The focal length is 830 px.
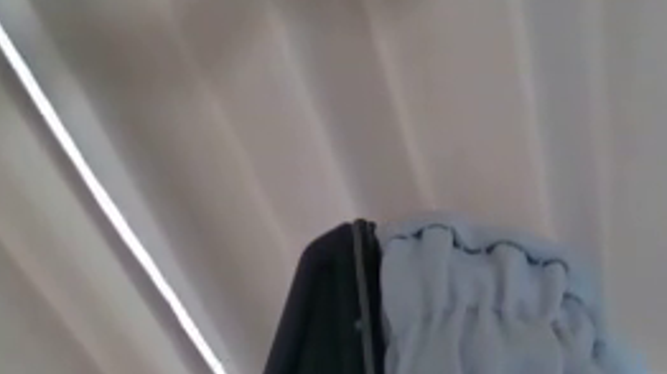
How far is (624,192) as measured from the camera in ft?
3.160

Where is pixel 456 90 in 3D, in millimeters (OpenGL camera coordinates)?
(115, 89, -809)

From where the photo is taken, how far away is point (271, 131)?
77.6 centimetres

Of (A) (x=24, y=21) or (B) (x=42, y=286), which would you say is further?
(B) (x=42, y=286)

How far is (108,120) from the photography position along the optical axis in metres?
0.695

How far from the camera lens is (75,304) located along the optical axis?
0.873m

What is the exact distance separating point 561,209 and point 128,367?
1.690 ft

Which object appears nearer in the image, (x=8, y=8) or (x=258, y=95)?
(x=8, y=8)

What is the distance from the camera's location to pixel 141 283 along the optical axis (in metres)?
0.813

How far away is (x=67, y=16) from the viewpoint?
2.124 ft

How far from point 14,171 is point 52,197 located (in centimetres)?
3.9

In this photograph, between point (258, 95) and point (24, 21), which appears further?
point (258, 95)

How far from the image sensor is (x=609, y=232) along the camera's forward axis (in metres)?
0.995

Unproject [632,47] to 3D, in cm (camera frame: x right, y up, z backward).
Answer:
(28.9, 13.4, -84.0)

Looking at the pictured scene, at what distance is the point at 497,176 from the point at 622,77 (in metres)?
0.155

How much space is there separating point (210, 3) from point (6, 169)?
0.725ft

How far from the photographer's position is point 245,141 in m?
0.790

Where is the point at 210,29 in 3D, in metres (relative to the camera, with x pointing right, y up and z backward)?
(-0.102, 0.127, -0.708)

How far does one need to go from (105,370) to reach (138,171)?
33.0 centimetres

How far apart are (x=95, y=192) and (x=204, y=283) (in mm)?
166

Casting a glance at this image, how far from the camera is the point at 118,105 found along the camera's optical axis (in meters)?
0.703
